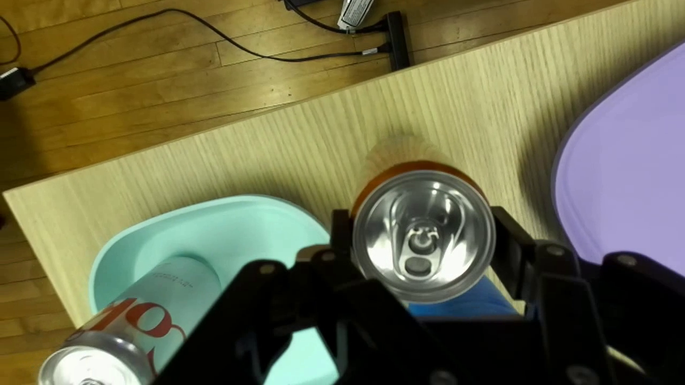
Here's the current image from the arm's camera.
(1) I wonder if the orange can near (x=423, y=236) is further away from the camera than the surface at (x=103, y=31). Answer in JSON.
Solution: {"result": false}
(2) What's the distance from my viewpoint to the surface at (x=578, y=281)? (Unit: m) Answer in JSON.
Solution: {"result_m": 0.104}
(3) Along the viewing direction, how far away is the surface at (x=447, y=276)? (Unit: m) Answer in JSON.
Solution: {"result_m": 0.146}
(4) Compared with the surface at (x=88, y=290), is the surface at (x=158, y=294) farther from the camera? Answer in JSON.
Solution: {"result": false}
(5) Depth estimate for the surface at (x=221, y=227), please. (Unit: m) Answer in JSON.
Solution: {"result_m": 0.285}
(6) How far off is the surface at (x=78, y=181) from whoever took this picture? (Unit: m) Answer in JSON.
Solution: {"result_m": 0.286}
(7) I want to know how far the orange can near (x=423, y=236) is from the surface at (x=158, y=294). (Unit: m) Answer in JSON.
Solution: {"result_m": 0.172}
